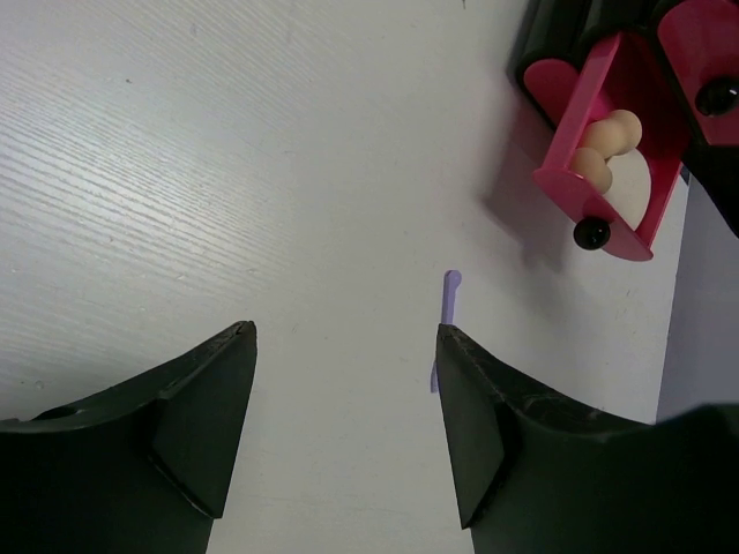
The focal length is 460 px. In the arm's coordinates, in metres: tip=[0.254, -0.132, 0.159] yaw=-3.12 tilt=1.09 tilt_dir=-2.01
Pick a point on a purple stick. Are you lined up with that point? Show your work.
Purple stick: at (453, 277)
Spot straight below the gripper: (189, 316)
Error right in the picture ≈ 0.223 m
Error up in the picture ≈ 0.029 m
Picture right, in the arm's axes = (cos(yaw), sin(yaw)) = (cos(-3.12), sin(-3.12)) = (-1.000, -0.022)
Picture up, in the arm's axes = (-sin(yaw), cos(yaw)) = (0.022, -1.000)
Move = error right × picture right + error up × picture up = 0.223 × (-1.000, -0.022) + 0.029 × (0.022, -1.000) = (-0.222, -0.034) m
Goal = tip + move = (0.254, -0.132) + (-0.222, -0.034) = (0.032, -0.166) m
Length of the move = √((-0.222)² + (-0.034)²) = 0.225 m
Lined up (within 0.02 m)? 0.225 ≥ 0.02, so no
